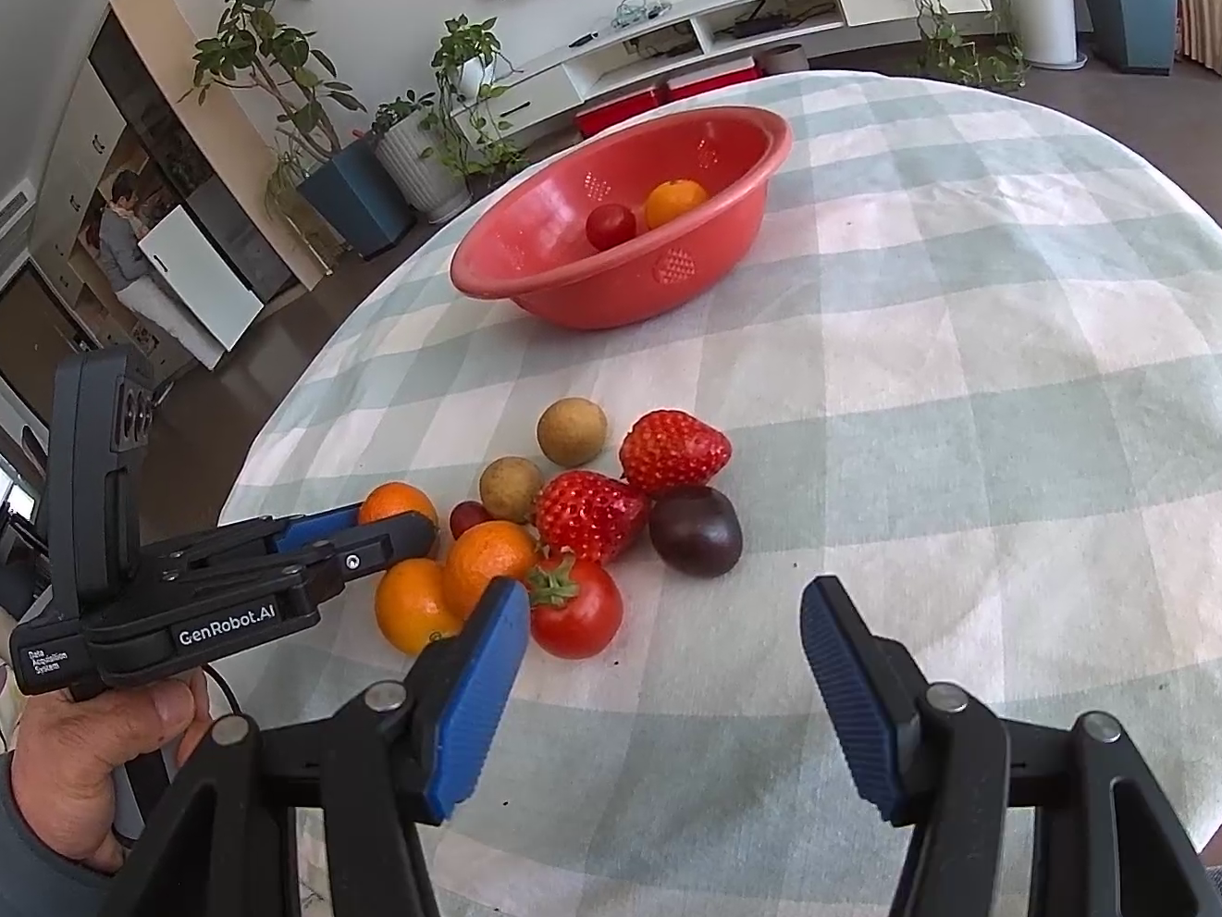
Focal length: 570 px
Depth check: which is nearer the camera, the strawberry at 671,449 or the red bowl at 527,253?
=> the strawberry
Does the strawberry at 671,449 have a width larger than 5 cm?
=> no
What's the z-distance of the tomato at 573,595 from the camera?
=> ~16 cm
